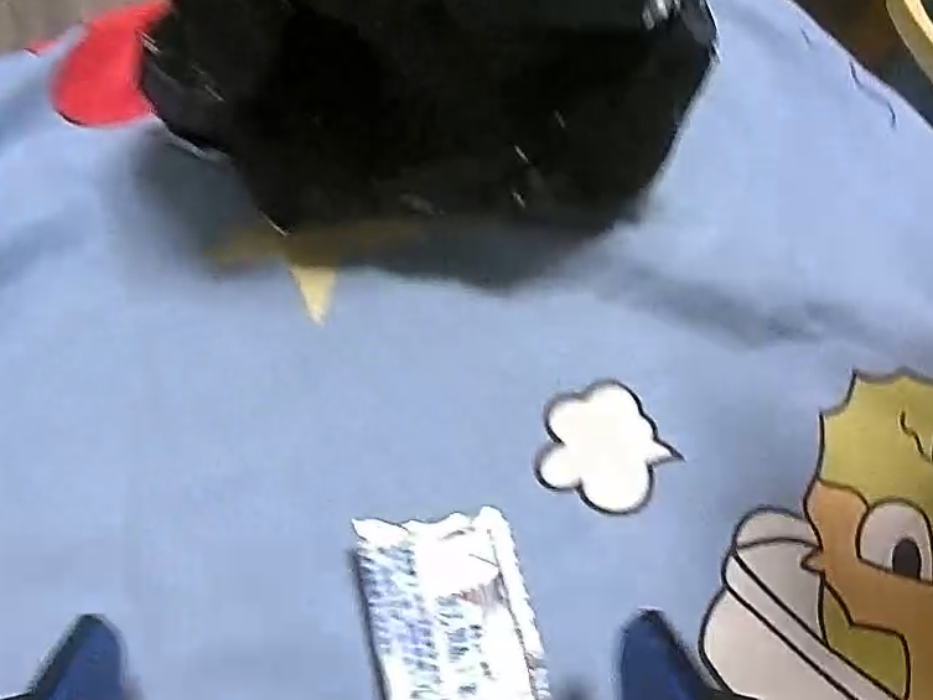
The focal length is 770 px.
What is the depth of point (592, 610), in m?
0.147
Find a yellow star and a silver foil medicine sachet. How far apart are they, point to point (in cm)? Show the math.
Yellow star: pixel (315, 250), depth ≈ 18.3 cm
Silver foil medicine sachet: pixel (452, 626), depth ≈ 13.5 cm
Offset across the image ≈ 8.5 cm
Depth offset = 18.3 − 13.5 = 4.8 cm
Straight-line distance = √(offset across the image² + depth offset²) = √(8.5² + 4.8²) = 9.8 cm
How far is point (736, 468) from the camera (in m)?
0.163
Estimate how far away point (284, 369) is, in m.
0.169
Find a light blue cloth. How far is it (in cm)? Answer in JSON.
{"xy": [25, 408], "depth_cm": 15.8}
